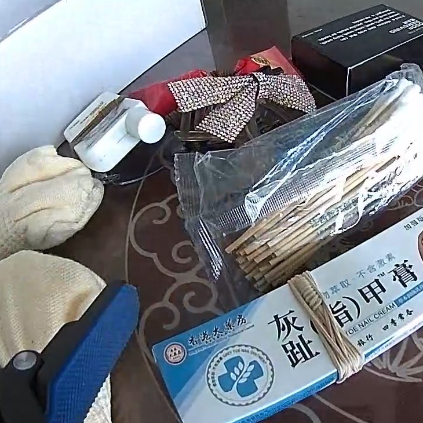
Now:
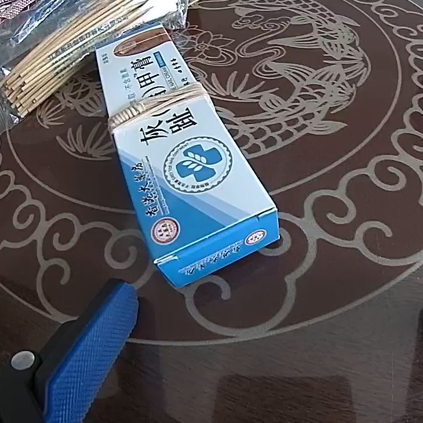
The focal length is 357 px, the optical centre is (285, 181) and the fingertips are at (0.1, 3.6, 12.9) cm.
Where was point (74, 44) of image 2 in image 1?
[344, 208]
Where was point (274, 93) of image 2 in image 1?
out of view
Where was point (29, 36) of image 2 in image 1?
[279, 188]
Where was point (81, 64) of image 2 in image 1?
[349, 230]
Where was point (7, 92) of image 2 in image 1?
[242, 261]
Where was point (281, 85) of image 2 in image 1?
out of view
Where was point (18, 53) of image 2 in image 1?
[260, 210]
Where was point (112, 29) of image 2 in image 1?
[387, 187]
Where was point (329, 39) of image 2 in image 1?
out of view
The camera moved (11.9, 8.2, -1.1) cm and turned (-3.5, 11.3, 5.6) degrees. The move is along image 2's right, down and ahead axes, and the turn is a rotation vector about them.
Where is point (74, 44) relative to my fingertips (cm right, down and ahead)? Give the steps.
Same point in image 1: (344, 208)
Lens distortion: too large to triangulate
Estimated depth: about 17.1 cm
Right of the camera: about -12.4 cm
Down from the camera: about -8.0 cm
Offset = (right, down, depth) - fingertips = (-12.4, -8.0, 17.1) - (0.1, 3.6, 12.9) = (-12.5, -11.6, 4.2) cm
Between the fingers? no
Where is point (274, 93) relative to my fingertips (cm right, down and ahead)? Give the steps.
Same point in image 1: out of view, so can't triangulate
Estimated depth: about 17.5 cm
Right of the camera = (x - centre x) * depth / focal length = (274 - 285) * 17.5 / 357 = -0.5 cm
Down from the camera = (y - centre y) * depth / focal length = (93 - 181) * 17.5 / 357 = -4.3 cm
Offset = (right, down, depth) - fingertips = (-0.5, -4.3, 17.5) - (0.1, 3.6, 12.9) = (-0.6, -7.9, 4.6) cm
Between the fingers? no
